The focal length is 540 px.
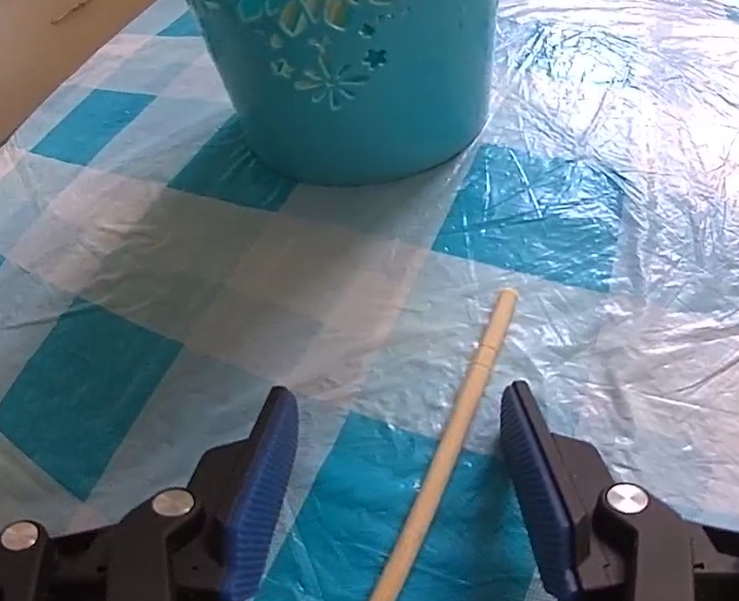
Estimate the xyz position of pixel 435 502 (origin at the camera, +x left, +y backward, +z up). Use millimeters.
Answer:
(-15, -117, -47)

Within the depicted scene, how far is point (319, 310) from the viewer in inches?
6.07

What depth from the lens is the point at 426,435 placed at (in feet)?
0.42

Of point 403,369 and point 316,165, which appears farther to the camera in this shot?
point 316,165

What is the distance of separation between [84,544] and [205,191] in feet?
0.48

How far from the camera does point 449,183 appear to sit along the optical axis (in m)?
0.18

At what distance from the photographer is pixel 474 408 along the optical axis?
0.425ft

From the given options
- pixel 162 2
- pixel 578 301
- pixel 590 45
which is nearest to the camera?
pixel 578 301

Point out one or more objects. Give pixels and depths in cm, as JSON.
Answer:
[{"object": "worktop", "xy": [706, 210], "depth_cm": 15.5}]

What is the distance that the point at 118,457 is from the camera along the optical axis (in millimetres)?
132

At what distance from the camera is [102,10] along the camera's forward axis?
1.05 metres

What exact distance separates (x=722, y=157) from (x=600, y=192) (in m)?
0.06

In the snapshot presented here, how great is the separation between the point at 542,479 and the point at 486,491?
1.33 inches

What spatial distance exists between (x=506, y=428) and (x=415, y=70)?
103 millimetres

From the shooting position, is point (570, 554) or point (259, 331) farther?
point (259, 331)

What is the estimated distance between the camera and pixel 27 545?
66mm

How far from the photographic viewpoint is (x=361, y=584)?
0.351 feet

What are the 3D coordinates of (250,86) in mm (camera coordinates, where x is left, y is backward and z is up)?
(38, -156, 67)
